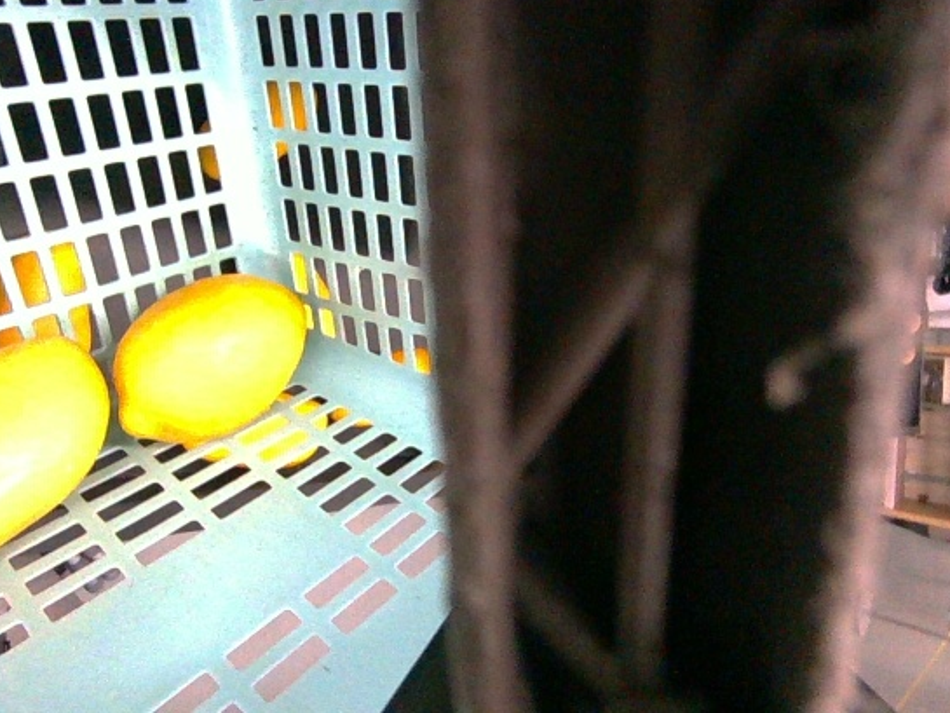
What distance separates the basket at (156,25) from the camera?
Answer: approx. 283 mm
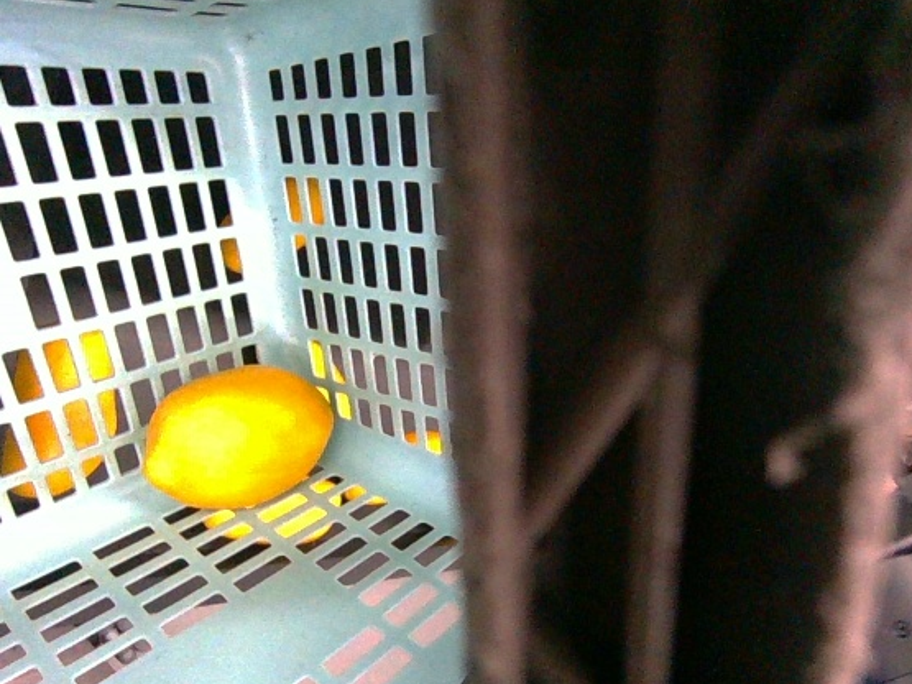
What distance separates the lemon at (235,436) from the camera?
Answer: approx. 294 mm
